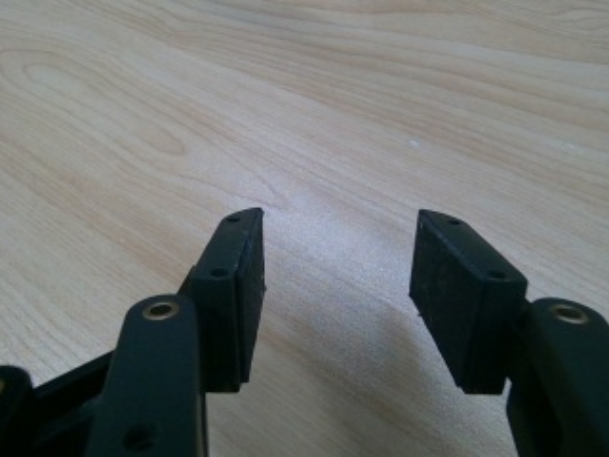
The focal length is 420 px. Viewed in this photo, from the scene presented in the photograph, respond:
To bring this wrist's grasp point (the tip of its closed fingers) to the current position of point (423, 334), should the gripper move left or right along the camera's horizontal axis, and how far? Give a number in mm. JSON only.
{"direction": "right", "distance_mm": 24}

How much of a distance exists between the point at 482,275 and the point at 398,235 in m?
0.063

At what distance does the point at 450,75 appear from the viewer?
0.559ft

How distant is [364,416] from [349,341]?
0.020 m

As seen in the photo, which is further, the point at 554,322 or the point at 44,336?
the point at 44,336

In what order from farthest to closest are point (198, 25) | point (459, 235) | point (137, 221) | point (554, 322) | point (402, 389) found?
point (198, 25), point (137, 221), point (402, 389), point (459, 235), point (554, 322)

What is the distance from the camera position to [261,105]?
6.64 inches

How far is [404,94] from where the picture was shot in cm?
16.6

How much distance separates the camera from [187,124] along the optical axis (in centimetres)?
16.6

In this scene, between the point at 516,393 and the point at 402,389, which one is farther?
the point at 402,389

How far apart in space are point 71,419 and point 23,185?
0.414 feet

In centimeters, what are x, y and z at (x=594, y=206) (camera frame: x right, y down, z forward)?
(9.4, -0.7, 13.3)

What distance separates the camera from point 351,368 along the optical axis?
0.369 feet

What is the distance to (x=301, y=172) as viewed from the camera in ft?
0.489

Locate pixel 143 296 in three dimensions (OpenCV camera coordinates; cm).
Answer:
(-5.0, 2.1, 12.8)

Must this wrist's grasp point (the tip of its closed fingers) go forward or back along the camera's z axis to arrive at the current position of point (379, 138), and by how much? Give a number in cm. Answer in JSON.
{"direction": "forward", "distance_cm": 4.3}

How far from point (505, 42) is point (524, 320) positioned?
0.155 metres

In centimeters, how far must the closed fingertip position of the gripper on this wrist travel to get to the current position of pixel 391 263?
2.4

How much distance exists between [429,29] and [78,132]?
0.520 feet

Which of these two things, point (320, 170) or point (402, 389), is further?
point (320, 170)

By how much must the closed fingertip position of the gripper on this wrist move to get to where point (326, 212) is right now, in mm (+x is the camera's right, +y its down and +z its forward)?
(-2, -12, 27)

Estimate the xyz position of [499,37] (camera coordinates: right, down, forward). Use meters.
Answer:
(0.086, -0.085, 0.181)

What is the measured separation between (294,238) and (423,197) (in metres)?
0.046

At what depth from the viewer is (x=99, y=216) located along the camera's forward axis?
14.5 centimetres

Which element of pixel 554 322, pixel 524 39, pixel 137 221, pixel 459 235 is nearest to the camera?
pixel 554 322

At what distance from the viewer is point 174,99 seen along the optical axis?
17.4 cm

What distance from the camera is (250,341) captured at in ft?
0.264
